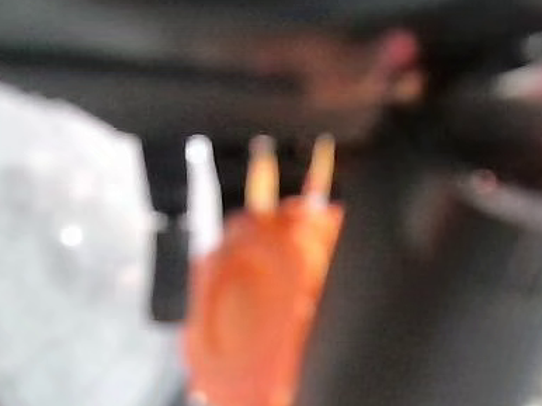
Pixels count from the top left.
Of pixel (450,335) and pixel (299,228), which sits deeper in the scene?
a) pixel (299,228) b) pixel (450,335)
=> a
